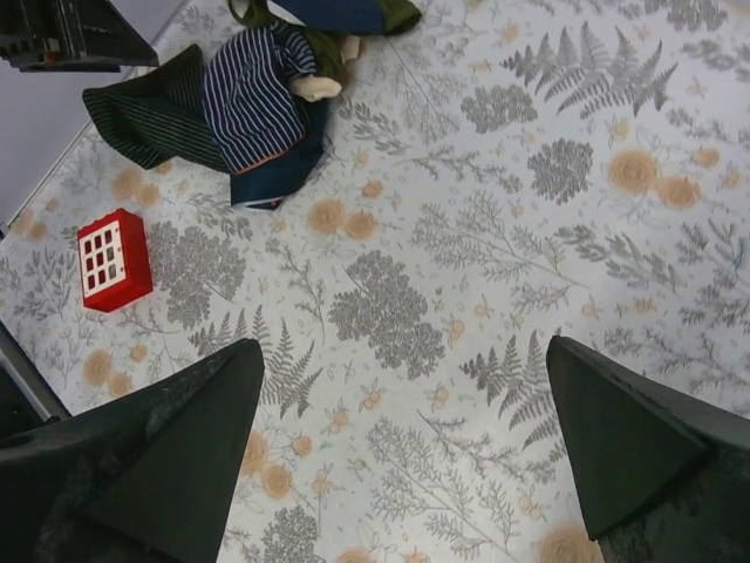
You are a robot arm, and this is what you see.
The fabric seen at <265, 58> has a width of 11 centimetres.
